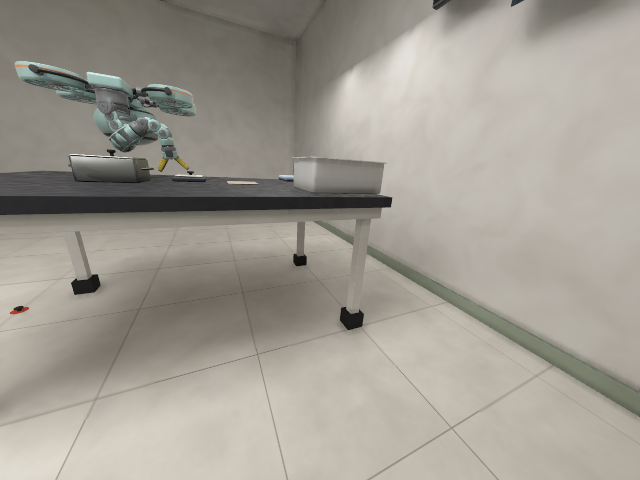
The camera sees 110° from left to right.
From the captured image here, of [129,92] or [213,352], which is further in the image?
[129,92]

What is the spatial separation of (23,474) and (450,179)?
7.542ft

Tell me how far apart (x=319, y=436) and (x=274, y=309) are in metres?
0.77

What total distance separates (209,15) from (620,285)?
5.31 metres

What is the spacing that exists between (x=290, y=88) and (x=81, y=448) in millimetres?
4950

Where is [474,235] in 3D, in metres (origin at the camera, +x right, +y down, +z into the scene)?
(1.015, -0.030, 1.483)

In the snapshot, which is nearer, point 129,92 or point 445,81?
point 129,92

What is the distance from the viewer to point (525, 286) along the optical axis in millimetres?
1255

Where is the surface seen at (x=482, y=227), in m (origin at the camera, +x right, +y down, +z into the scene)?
(1.033, -0.079, 1.435)

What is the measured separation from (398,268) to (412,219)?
1.548 ft

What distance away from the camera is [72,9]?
290.5 cm

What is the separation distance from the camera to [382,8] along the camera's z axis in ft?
6.82

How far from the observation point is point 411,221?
1.95m

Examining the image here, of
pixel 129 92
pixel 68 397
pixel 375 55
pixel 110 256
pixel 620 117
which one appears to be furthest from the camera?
pixel 375 55

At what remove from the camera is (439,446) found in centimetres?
77.5

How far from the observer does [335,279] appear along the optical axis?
6.223ft

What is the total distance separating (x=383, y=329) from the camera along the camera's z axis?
1.33 m

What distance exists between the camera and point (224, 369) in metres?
1.01

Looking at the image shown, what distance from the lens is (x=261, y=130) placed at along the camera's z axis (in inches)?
166.51

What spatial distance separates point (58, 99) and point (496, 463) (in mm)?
5456

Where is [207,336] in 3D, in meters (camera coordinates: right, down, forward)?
(-0.595, 0.511, 1.195)

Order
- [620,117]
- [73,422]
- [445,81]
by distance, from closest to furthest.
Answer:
1. [73,422]
2. [620,117]
3. [445,81]

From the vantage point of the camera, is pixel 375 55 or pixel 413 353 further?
pixel 375 55
